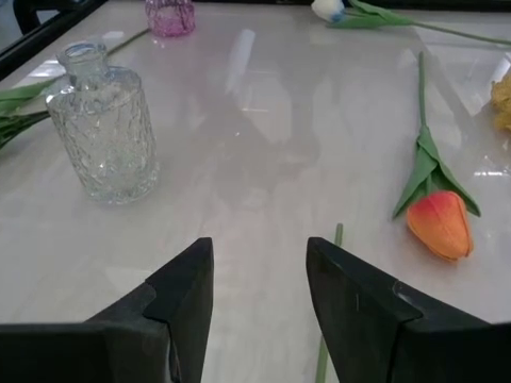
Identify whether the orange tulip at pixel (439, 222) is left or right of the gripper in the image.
Right.

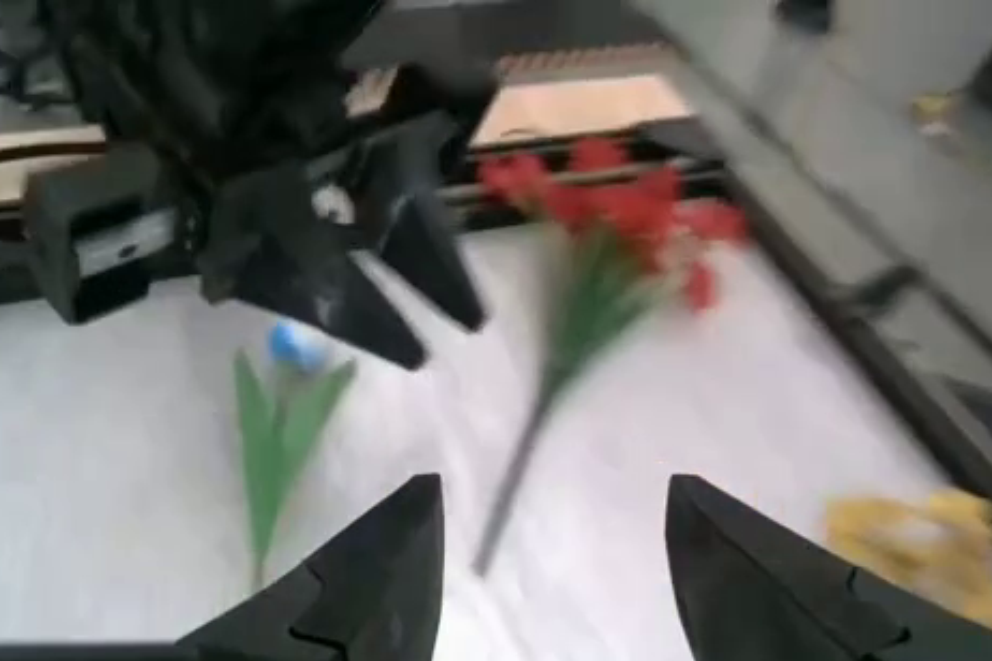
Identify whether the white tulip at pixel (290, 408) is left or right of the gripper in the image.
Left.

